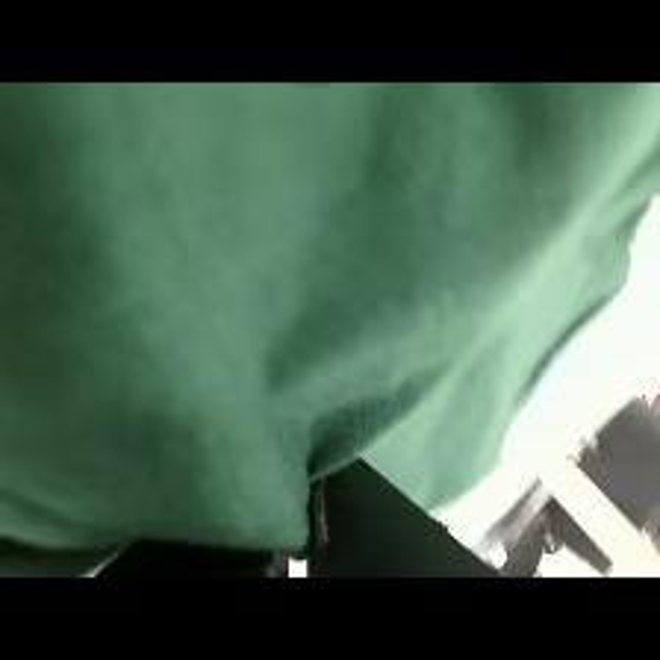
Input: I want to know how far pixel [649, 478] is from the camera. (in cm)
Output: Approx. 53.9 cm
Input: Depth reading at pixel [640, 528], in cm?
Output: Approx. 53.8 cm
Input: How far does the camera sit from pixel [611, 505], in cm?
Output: Approx. 54.4 cm
